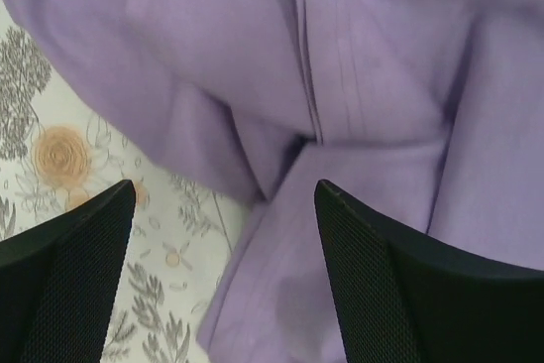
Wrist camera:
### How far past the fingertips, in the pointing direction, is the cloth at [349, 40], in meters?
0.052 m ahead.

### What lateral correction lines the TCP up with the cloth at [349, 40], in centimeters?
Around 5.1 cm right.

